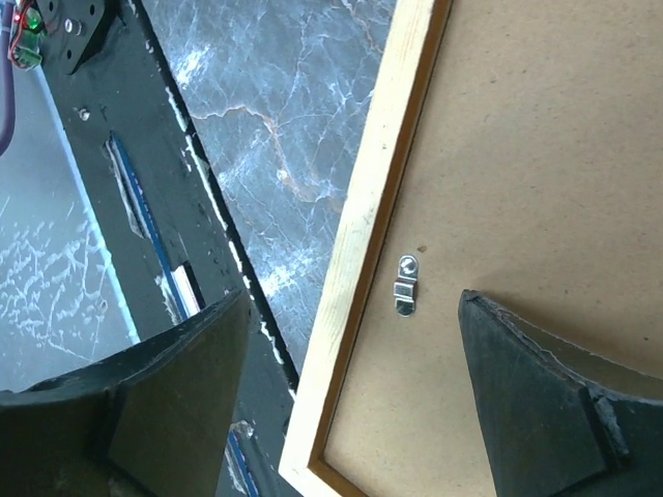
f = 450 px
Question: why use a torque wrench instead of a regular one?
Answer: It lets you tighten a fastener to a set torque so you don't over- or under-tighten it.

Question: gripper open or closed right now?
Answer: It's open

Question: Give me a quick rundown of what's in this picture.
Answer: Two dark gripper fingers are over a brown board with a light wood frame and a small silver metal clip on it, with a grey marbled surface and a black panel to the left.

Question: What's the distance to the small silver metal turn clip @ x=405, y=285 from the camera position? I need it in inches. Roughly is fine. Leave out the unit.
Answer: 6

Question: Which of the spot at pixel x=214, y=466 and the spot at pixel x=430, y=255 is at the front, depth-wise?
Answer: spot at pixel x=214, y=466

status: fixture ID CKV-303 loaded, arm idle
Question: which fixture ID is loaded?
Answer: CKV-303

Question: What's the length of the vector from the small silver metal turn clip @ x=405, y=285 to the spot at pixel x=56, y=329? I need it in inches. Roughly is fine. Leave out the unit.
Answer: 13

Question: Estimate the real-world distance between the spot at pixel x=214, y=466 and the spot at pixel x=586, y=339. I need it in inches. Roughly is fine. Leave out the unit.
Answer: 4

